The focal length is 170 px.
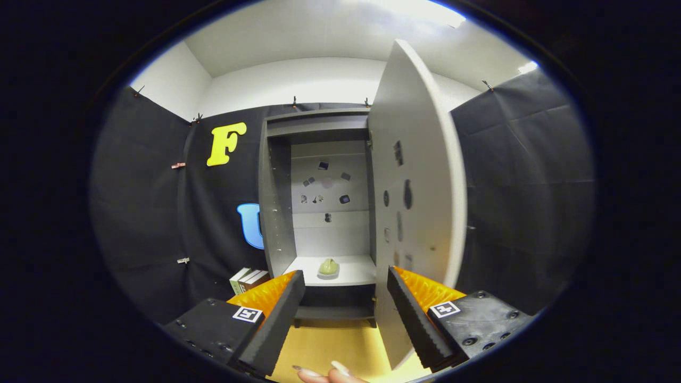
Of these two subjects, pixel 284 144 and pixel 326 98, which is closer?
pixel 284 144

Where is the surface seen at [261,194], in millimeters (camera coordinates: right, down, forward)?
(-250, -12, 483)

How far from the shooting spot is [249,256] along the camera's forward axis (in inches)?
32.14

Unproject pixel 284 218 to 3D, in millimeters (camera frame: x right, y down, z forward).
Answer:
(-236, 93, 658)

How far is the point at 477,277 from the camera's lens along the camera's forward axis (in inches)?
28.94

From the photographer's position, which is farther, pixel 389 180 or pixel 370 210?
pixel 370 210

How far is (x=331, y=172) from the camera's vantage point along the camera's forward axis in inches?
30.57

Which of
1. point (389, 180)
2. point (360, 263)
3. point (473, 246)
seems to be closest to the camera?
point (389, 180)

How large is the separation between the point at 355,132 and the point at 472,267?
1109mm

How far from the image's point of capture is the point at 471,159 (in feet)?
2.755

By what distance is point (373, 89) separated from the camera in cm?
100.1

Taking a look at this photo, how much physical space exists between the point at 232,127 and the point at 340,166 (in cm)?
72.7

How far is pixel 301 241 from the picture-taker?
0.766m

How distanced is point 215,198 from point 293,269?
2.154 ft

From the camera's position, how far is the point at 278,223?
1.928 ft

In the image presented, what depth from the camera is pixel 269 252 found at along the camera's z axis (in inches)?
18.77

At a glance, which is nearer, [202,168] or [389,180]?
[389,180]

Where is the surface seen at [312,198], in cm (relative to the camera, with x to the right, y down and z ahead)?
(-14.6, -0.2, 77.3)

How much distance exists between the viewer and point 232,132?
2.640 ft

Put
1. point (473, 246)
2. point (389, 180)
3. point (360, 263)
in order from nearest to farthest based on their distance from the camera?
point (389, 180)
point (360, 263)
point (473, 246)

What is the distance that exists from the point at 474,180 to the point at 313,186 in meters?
0.924

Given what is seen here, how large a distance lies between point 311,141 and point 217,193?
2.083ft

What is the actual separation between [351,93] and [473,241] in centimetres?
135.3
